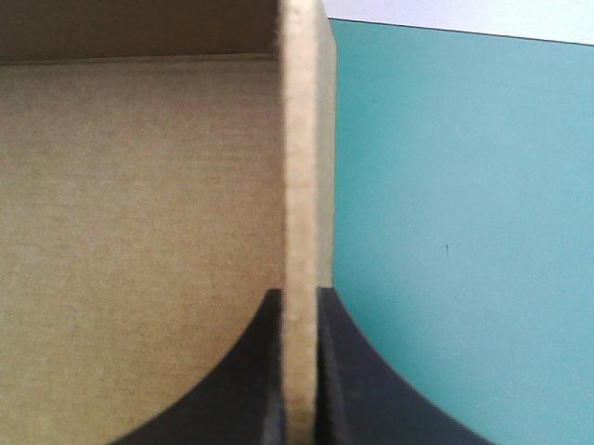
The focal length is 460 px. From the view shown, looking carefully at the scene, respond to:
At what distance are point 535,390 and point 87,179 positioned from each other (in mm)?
326

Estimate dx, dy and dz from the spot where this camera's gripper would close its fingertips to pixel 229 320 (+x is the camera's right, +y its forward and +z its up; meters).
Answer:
(-0.026, 0.046, -0.012)

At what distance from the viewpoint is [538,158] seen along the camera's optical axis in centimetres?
38.5

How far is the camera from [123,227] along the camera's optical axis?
169 mm

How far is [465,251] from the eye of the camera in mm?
374

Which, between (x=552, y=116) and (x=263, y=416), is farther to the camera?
(x=552, y=116)

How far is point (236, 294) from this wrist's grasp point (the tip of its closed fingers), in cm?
5.1

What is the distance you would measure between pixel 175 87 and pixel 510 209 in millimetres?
308

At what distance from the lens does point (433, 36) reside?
446 millimetres

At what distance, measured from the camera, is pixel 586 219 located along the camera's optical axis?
36.1 cm

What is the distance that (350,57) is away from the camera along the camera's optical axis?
0.464 metres

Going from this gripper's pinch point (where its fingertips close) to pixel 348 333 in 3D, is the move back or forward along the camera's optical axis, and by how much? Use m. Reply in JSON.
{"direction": "back", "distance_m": 0.028}

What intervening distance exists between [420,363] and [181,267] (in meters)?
0.251

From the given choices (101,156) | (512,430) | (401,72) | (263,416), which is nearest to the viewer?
(263,416)

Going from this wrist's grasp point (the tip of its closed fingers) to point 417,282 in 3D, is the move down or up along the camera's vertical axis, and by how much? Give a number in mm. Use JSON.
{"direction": "down", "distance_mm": 34}

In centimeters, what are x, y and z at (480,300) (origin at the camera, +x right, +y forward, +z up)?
(14.3, 35.8, -7.8)

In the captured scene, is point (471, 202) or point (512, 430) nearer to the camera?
point (512, 430)

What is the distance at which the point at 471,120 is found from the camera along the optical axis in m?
0.411

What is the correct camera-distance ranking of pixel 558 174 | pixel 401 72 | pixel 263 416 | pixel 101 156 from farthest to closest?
pixel 401 72 > pixel 558 174 > pixel 101 156 > pixel 263 416

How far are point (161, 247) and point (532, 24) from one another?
0.423 metres

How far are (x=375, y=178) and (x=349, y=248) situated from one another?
0.069 m

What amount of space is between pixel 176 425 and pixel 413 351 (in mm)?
325

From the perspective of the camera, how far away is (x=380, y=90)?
0.444m

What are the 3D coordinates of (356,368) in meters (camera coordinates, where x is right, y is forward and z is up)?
(0.011, 0.081, -0.030)

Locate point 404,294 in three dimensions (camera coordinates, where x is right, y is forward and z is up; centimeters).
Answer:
(8.8, 37.4, -7.6)

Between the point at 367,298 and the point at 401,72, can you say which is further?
the point at 401,72

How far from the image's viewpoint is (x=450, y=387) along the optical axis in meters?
0.342
